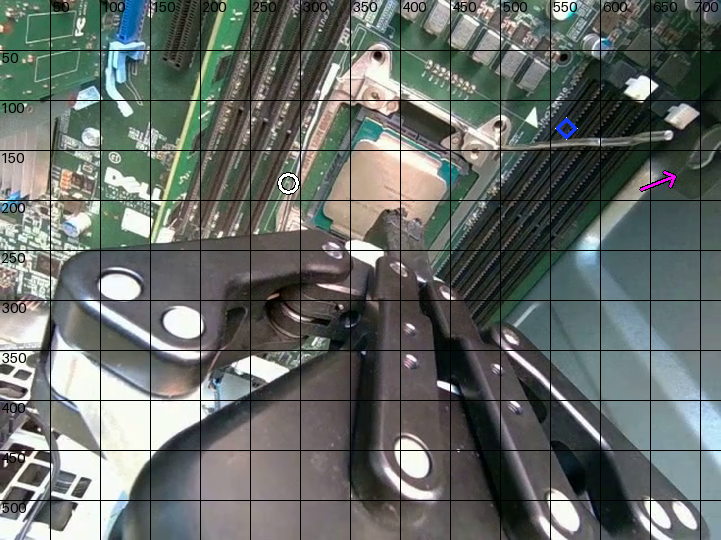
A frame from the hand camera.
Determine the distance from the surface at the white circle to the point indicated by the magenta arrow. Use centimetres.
16.1 cm
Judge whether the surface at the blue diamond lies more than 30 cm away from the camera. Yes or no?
no
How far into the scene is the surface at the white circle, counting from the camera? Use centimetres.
19.8 cm
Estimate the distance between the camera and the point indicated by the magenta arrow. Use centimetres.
18.1 cm
